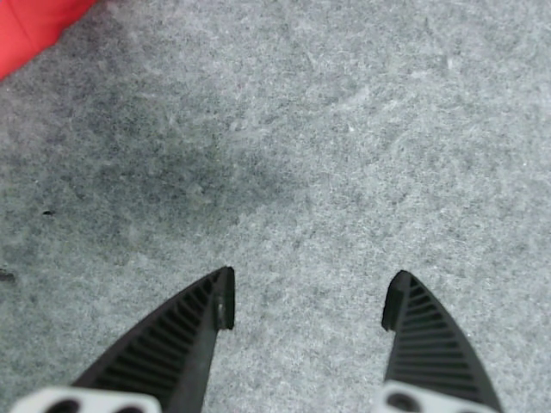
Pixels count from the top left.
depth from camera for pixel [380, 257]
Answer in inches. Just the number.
7.2

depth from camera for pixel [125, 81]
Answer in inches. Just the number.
7.2

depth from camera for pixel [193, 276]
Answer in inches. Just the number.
7.0

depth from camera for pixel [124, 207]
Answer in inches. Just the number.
7.0

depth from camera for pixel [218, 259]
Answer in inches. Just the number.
7.0

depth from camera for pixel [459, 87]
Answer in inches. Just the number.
7.5

